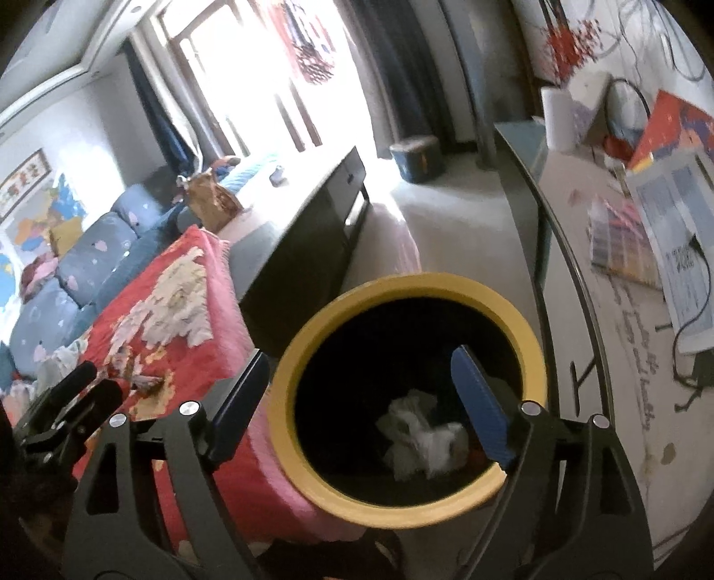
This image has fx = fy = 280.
If I'm looking through this camera, how far away is the spot at pixel column 255, row 126? I'd say 224.6 centimetres.
For the log: distance between the spot at pixel column 417, row 264 and the spot at pixel column 475, row 86? Best guess: 112.8 centimetres.
Depth estimate for the spot at pixel column 417, row 264, please. About 112.2 centimetres.
